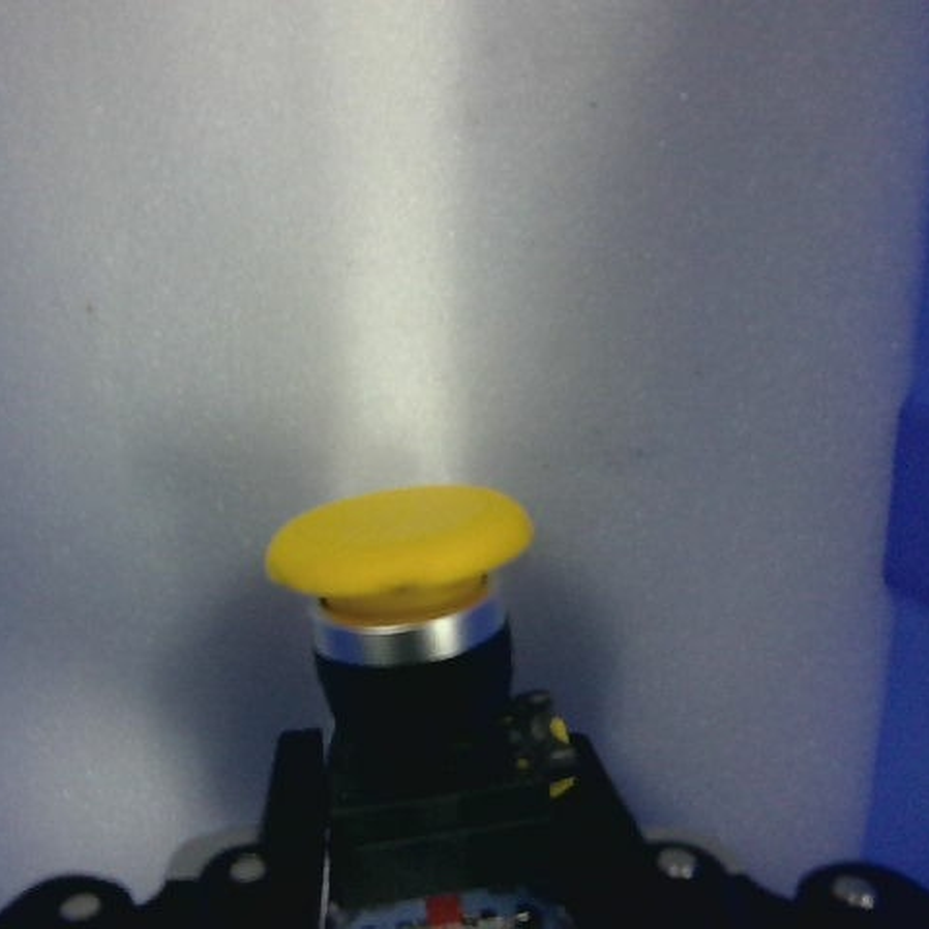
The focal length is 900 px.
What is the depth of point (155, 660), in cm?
16.3
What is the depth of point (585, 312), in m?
0.15
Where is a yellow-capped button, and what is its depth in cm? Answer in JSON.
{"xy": [409, 552], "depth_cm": 13.1}
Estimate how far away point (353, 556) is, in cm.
13.1
